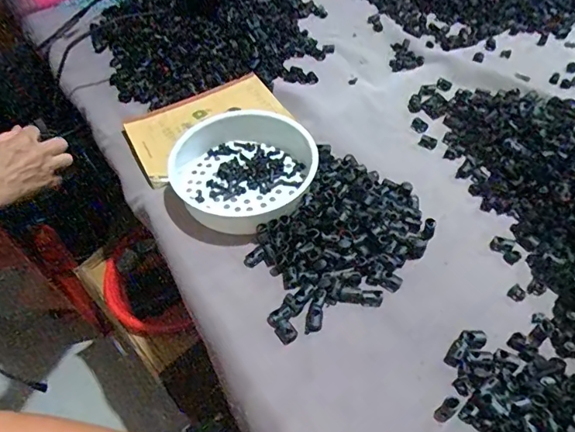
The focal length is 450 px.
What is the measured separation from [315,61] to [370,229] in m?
0.36

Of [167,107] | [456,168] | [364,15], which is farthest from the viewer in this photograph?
[364,15]

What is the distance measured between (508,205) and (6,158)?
23.08 inches

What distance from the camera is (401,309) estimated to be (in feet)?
1.40

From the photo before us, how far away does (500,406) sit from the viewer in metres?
0.35

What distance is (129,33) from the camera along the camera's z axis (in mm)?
701

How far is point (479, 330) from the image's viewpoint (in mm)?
414

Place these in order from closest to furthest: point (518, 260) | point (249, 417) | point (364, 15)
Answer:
point (249, 417) < point (518, 260) < point (364, 15)

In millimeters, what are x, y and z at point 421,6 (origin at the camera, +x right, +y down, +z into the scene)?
(229, -358, 788)

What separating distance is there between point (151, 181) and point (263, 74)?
24.5 cm

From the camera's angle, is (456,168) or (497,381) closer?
(497,381)

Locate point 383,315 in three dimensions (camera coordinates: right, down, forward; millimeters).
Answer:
(89, 92, 425)

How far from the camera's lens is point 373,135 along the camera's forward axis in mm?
574

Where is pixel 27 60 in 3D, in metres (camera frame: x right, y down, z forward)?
(-0.416, -0.248, 0.704)

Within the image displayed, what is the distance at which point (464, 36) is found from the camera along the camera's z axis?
728 mm

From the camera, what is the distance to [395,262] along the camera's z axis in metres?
0.45

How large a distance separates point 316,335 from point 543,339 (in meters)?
0.20

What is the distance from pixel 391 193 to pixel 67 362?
861 mm

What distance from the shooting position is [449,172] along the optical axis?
53.7 centimetres

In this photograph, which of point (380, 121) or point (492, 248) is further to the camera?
point (380, 121)

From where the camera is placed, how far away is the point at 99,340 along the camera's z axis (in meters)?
1.00

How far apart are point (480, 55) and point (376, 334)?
468 millimetres

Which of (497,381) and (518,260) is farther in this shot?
(518,260)
